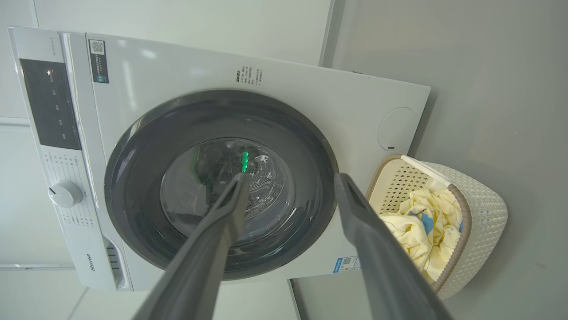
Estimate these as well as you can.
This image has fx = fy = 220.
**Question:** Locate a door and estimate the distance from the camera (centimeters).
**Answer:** 133,177, 40.2 centimeters

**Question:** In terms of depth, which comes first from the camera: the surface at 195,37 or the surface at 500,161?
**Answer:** surface at 500,161

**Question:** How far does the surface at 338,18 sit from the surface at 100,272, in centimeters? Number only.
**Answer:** 126.2

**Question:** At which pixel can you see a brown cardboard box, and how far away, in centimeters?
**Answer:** no brown cardboard box in this image

